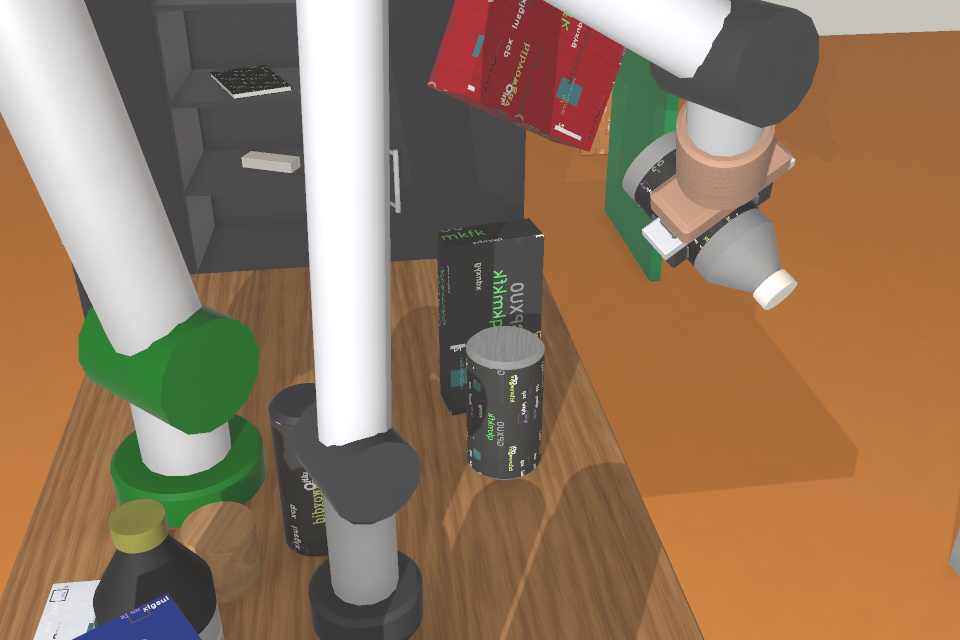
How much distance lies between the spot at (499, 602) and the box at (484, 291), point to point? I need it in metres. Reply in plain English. The box at (484, 291) lies at a distance from the spot at (499, 602) of about 0.279 meters.
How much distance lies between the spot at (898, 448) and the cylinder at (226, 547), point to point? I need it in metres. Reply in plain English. The cylinder at (226, 547) lies at a distance from the spot at (898, 448) of about 1.804 meters.
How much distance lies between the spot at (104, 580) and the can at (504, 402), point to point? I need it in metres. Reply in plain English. The can at (504, 402) lies at a distance from the spot at (104, 580) of about 0.351 meters.
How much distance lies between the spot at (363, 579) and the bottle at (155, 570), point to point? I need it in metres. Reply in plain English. The bottle at (155, 570) lies at a distance from the spot at (363, 579) of about 0.164 meters.
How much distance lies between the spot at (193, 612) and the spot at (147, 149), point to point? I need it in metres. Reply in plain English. The spot at (147, 149) lies at a distance from the spot at (193, 612) of about 1.740 meters.
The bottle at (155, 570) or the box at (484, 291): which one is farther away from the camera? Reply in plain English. Comparing the bottle at (155, 570) with the box at (484, 291), the object at greater depth is the box.
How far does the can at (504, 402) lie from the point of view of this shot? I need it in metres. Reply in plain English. The distance between the lens and the can at (504, 402) is 0.801 meters.
